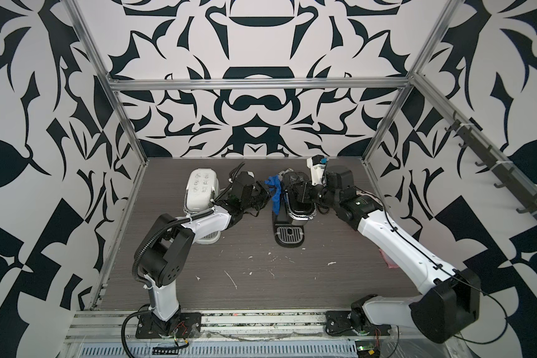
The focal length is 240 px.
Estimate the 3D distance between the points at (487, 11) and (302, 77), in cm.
53.1
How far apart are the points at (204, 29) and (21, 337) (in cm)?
101.6
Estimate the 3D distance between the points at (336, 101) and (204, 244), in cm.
82.1
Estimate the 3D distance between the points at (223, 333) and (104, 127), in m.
0.872
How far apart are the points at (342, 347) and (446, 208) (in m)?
0.565
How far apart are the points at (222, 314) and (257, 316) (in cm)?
11.8
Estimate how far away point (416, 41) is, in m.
0.842
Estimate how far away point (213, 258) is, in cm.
90.2
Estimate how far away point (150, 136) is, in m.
1.146
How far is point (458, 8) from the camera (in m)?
0.739
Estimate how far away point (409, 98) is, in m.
0.971
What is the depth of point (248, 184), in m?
0.702
